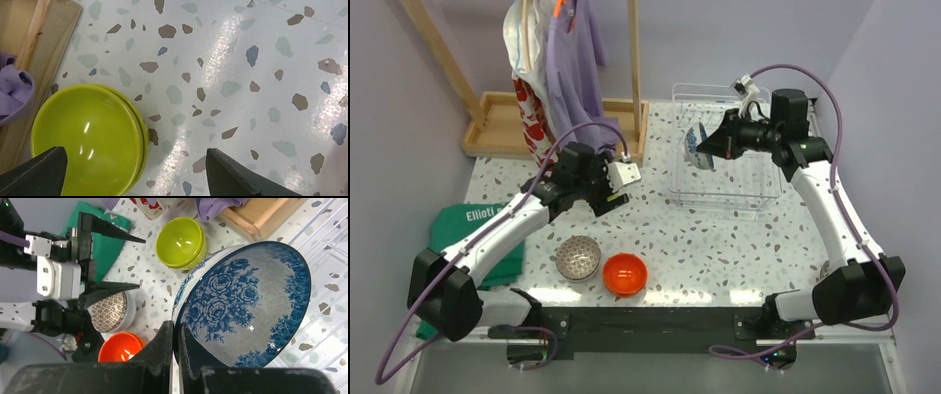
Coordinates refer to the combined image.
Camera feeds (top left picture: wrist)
Say the depth of the wooden tray @ (24, 41). Use cm.
Answer:
Maybe 28.4 centimetres.
Give the lateral move that would center the gripper on the lime green bowl @ (89, 149). Use cm.
Answer:
Maybe 5.5 centimetres to the left.
Compute the lateral displacement of the wooden tray @ (24, 41) from the center of the fingertips. Use cm.
Answer:
Roughly 12.0 centimetres to the left.
how much further forward from the gripper tips to the lime green bowl @ (89, 149)
Use cm.
Answer:
Around 8.1 centimetres forward.
